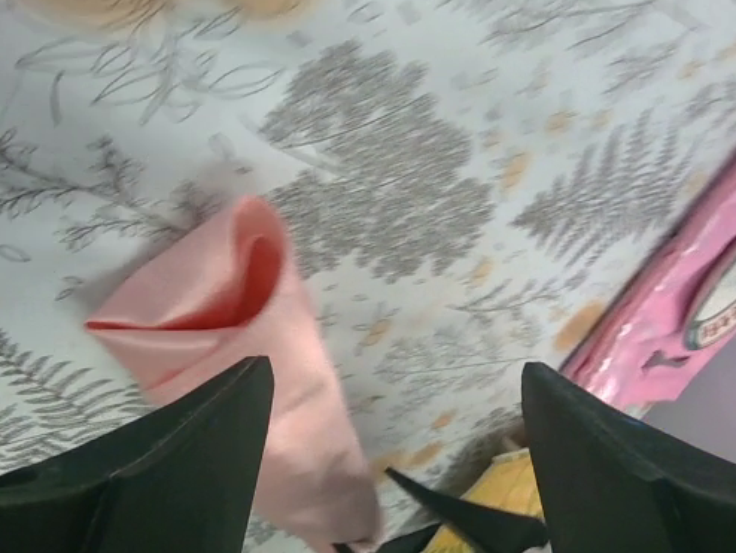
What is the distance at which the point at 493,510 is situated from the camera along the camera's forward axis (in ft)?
0.886

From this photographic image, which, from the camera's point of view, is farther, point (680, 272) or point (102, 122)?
point (680, 272)

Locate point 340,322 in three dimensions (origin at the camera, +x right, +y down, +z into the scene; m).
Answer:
(-0.012, 0.020, 0.256)

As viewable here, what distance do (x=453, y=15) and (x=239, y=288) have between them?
11.0 cm

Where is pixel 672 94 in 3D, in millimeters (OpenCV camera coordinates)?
(152, -91, 286)

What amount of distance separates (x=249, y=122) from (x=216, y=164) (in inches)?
0.62

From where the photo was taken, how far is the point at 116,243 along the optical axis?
0.174 metres

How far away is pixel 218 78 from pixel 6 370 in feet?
0.359

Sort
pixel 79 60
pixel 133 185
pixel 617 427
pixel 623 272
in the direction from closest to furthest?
1. pixel 617 427
2. pixel 79 60
3. pixel 133 185
4. pixel 623 272

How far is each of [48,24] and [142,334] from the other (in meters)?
0.086

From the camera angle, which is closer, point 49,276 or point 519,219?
point 49,276

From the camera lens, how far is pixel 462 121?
21.9 cm

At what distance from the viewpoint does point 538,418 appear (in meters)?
0.127

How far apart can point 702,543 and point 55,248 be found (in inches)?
6.54

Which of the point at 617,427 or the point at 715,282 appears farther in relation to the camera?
the point at 715,282

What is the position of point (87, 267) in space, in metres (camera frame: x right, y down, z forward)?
(-0.082, -0.002, 0.174)

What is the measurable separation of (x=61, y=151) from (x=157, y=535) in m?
0.107

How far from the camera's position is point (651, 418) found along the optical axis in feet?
2.433

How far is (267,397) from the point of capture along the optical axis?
14.7 cm

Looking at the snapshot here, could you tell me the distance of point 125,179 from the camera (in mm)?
164

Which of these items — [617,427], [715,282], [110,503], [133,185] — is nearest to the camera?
[110,503]

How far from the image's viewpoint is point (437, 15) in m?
0.184

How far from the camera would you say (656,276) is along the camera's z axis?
1.289 ft
